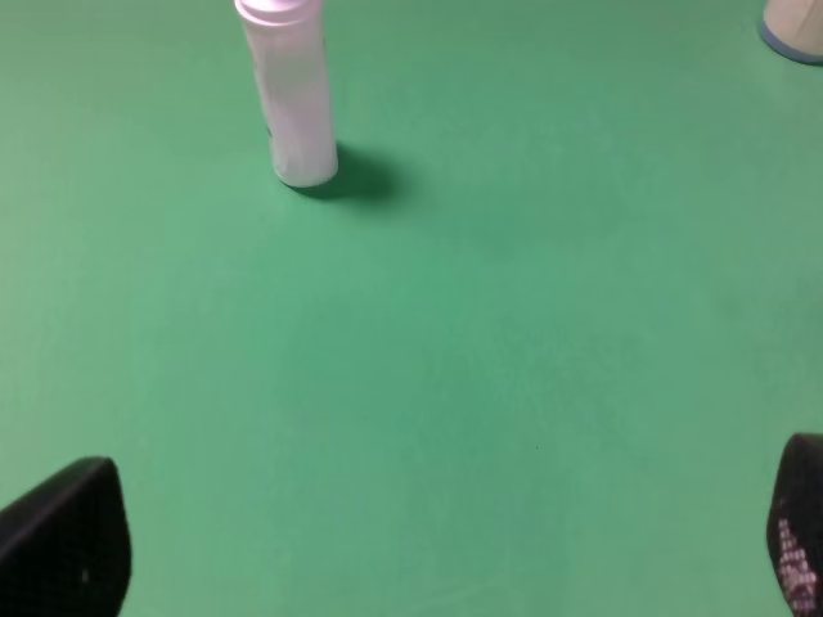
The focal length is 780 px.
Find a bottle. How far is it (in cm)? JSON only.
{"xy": [284, 28], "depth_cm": 35.7}
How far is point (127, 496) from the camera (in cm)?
35.1
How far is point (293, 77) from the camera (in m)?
0.382
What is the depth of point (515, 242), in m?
0.435
